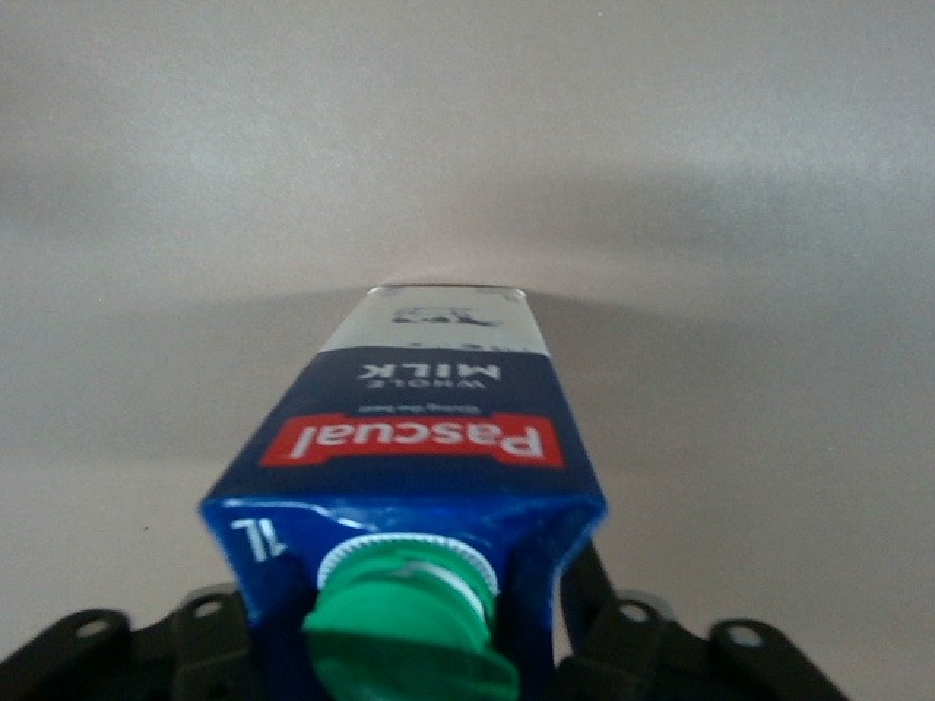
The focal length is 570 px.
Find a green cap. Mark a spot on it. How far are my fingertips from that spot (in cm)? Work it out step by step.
Where the fingertips would meet: pixel (436, 570), depth ≈ 16.4 cm
Green cap: pixel (398, 627), depth ≈ 9.5 cm
Forward = object depth − fingertip depth = 9.5 − 16.4 = -6.9 cm
Right of the fingertips ≈ -0.2 cm
Down from the fingertips ≈ -1.6 cm
Distance = √(forward² + right² + down²) = √((-6.9)² + (-0.2)² + (-1.6)²) = 7.1 cm
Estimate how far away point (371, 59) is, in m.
0.243
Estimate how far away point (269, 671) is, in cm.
10.7
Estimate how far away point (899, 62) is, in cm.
24.4
